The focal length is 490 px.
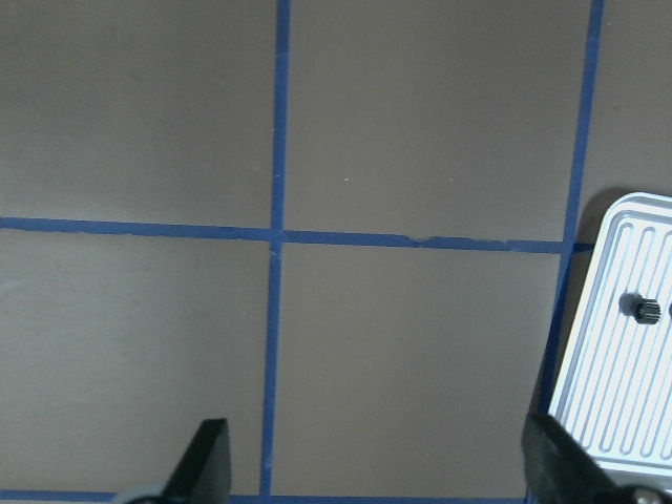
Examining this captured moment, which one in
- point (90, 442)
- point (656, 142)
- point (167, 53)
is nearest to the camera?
point (167, 53)

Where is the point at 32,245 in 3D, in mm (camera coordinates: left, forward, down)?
(241, 383, -5)

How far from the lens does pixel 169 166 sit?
1.234 feet

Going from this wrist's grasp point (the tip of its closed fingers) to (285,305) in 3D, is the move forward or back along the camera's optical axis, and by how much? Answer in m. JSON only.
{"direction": "forward", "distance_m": 0.242}

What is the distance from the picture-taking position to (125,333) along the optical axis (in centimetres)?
40.1

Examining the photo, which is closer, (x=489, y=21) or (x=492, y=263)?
(x=489, y=21)

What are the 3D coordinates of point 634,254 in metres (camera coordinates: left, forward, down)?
(-0.247, 0.406, 0.002)

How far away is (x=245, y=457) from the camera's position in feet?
1.405

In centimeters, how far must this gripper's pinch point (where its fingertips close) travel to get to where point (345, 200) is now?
24.9

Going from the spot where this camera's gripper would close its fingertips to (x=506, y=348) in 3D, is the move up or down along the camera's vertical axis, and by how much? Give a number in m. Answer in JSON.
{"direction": "down", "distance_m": 0.025}

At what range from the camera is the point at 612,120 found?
38.6 centimetres

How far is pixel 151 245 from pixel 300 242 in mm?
118

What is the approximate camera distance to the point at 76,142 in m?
0.369

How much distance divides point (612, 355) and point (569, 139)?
19.1 cm

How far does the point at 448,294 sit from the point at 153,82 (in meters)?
0.284

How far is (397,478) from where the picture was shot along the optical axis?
439 millimetres

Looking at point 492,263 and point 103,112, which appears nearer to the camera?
point 103,112

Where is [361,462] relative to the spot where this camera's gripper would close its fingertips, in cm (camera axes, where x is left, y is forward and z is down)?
(-0.9, 27.4, 13.0)

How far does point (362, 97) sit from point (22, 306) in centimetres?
31.8

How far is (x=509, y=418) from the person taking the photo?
43.3cm

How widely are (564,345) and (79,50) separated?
45.4 centimetres

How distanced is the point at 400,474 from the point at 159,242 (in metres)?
0.291

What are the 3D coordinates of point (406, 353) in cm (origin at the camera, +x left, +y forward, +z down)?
(-5.8, 41.6, 8.6)

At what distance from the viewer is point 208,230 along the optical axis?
1.272 ft

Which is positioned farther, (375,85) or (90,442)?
(90,442)

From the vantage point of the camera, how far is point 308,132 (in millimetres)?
376

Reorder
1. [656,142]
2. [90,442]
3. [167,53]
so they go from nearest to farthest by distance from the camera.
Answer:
[167,53] → [656,142] → [90,442]
